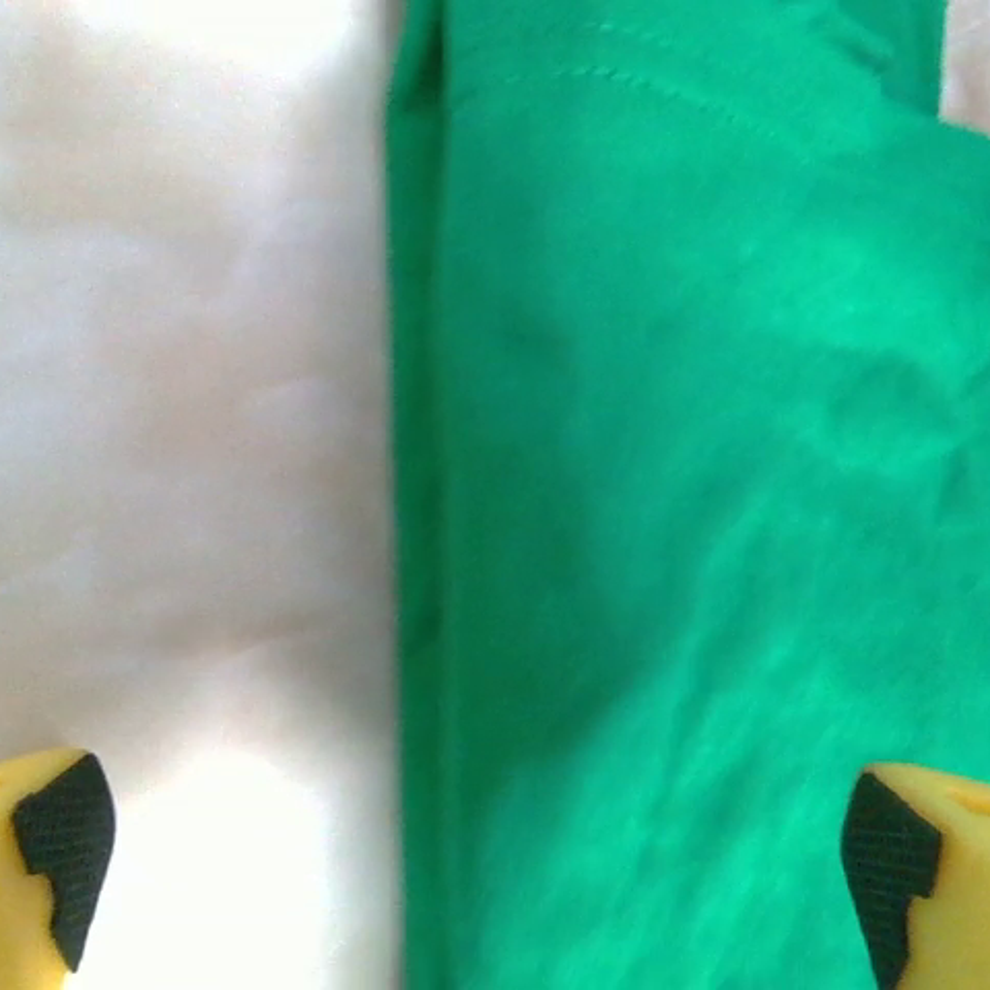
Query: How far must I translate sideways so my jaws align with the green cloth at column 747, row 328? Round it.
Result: 4 cm right
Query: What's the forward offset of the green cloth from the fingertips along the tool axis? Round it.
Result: 6 cm
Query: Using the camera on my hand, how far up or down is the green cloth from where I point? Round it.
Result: 4 cm up
